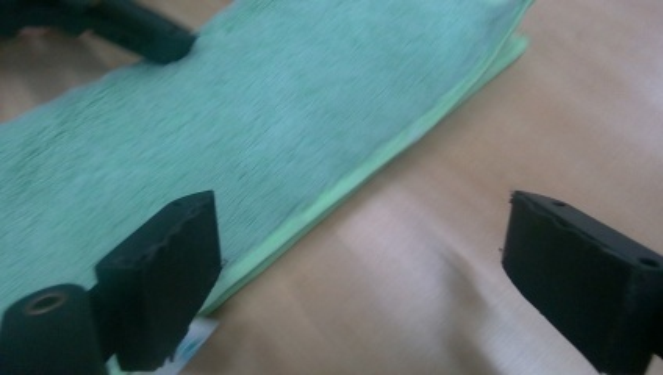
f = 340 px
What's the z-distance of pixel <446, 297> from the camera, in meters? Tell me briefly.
Seen from the camera, pixel <446, 297> lies at a depth of 0.118 meters.
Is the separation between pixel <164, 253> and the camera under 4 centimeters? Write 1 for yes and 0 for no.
0
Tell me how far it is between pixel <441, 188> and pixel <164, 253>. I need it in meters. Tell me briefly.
The straight-line distance between pixel <441, 188> and pixel <164, 253> is 0.104 meters.
